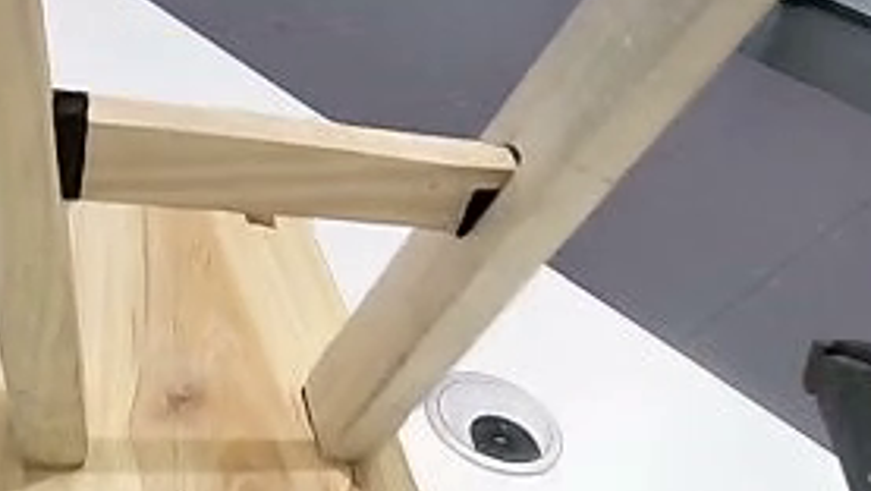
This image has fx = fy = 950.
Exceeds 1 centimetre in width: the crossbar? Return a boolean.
true
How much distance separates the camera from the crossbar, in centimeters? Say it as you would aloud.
twenty-three centimetres
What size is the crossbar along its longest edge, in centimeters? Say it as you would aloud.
eleven centimetres
